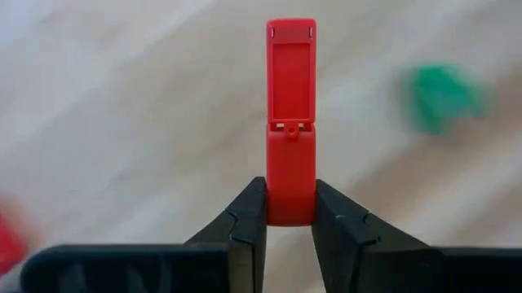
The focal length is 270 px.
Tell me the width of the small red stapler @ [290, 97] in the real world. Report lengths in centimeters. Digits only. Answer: 1.6
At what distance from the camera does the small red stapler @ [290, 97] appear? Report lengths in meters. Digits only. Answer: 0.089
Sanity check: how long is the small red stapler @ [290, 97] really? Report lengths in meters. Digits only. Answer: 0.069
